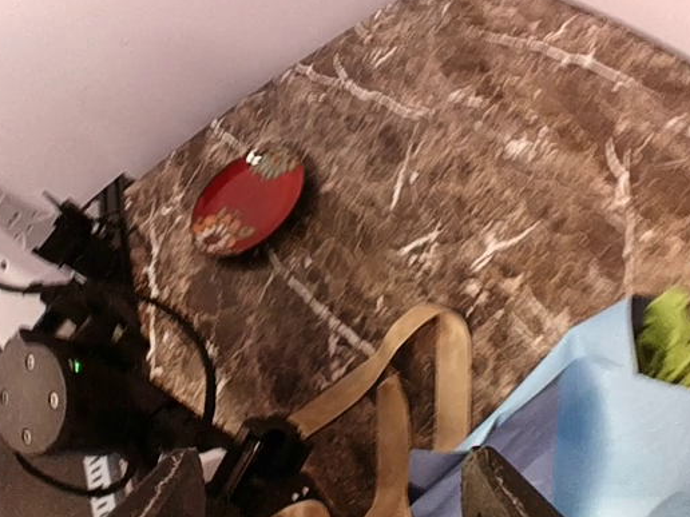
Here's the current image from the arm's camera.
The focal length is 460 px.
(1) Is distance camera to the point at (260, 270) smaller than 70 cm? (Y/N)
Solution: Y.
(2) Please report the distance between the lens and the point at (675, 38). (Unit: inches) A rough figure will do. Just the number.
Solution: 16
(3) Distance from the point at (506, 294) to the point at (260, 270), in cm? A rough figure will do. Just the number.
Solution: 26
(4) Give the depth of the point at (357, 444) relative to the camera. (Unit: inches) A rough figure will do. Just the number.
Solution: 14
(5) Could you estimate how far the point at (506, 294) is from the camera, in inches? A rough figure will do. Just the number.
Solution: 15
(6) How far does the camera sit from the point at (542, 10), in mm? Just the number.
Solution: 550
